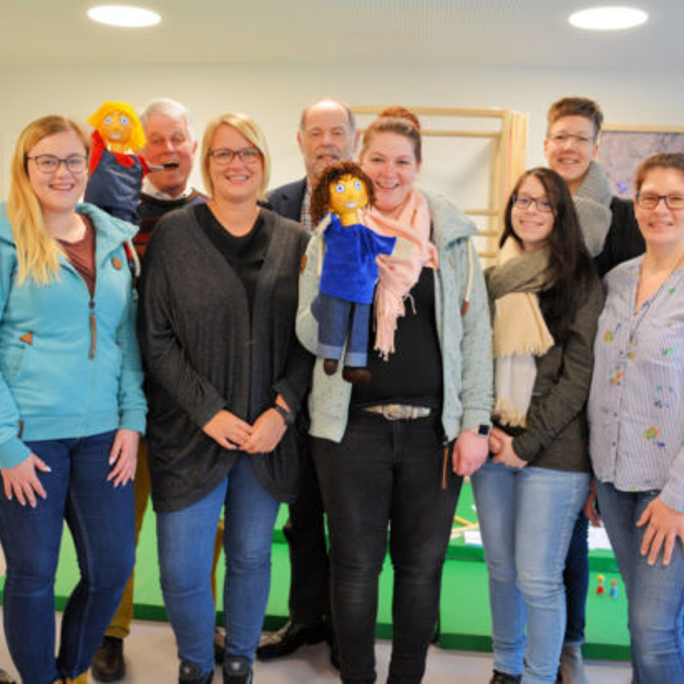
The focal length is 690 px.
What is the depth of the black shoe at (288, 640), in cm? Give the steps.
Edge pixels: (256, 651), (327, 625)
Actual size across the view ≈ 26.5 cm
Apparent size = √((327 - 256)² + (651 - 625)²) = 76 px
Distance from the camera = focal length · actual size / apparent size = 690 · 26.5 / 76 = 240.6 cm
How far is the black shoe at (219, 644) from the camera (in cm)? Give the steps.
Edge pixels: (219, 626), (219, 663)
Actual size across the view ≈ 12.2 cm
Apparent size = 663 - 626 = 37 px
Distance from the camera = focal length · actual size / apparent size = 690 · 12.2 / 37 = 227.5 cm
